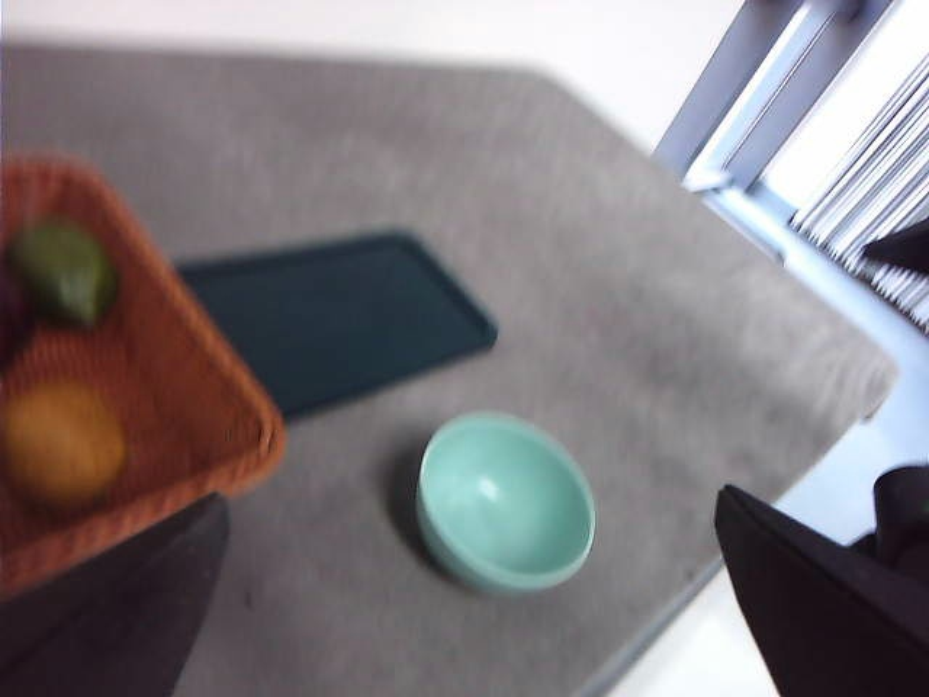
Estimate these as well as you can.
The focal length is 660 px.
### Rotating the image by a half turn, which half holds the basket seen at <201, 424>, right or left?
right

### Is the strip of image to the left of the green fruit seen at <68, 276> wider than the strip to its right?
no

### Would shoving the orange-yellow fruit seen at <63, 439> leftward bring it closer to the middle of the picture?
no

